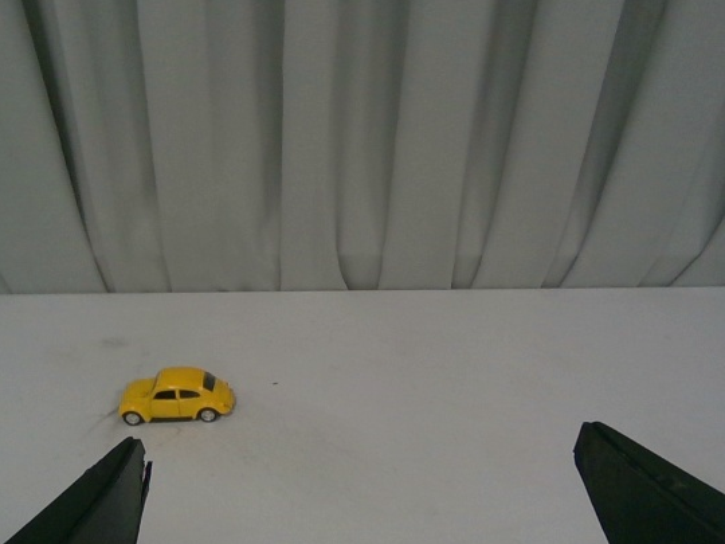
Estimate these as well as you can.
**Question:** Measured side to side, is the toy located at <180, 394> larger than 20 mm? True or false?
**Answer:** True.

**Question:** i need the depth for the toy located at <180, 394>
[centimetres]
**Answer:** About 46.6 cm.

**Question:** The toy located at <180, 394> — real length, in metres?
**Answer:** About 0.097 m.

